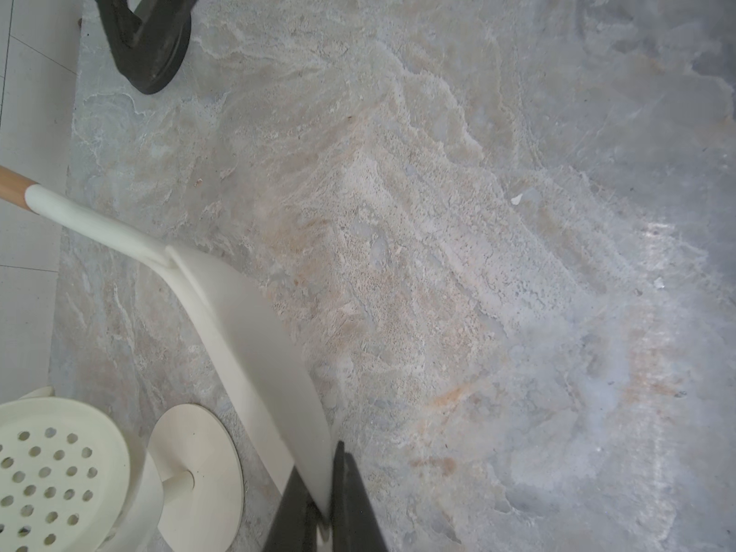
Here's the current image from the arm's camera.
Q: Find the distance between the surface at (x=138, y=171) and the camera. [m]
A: 0.345 metres
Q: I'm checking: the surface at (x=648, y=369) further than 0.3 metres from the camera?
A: no
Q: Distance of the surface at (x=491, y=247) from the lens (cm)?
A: 21.6 centimetres
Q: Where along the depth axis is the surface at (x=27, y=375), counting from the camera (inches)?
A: 15.5 inches
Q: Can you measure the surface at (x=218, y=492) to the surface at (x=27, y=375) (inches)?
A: 15.6 inches
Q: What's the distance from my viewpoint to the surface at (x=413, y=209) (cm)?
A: 23.5 centimetres
